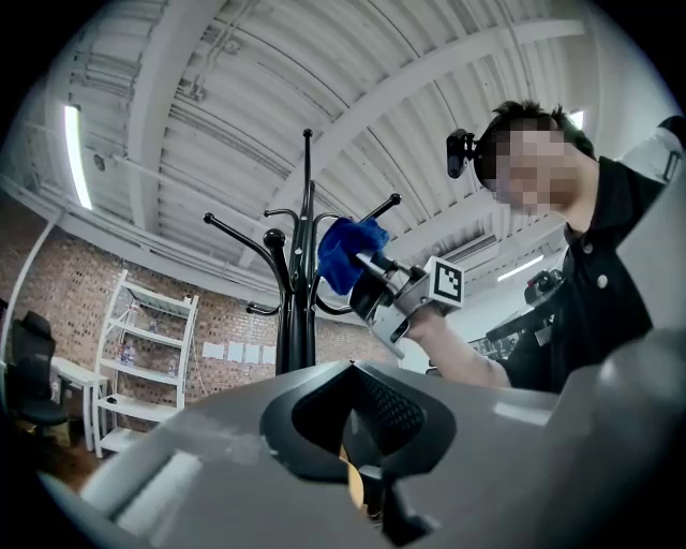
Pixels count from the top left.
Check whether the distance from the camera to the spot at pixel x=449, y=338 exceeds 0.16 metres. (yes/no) Yes.
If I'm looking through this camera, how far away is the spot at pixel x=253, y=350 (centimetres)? 229.0 centimetres.
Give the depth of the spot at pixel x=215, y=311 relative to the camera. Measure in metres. 2.092 metres.
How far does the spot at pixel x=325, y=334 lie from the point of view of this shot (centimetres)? 355.1 centimetres.
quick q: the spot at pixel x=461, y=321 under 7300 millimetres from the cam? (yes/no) Yes.
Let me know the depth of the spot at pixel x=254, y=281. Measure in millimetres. 2464 millimetres.
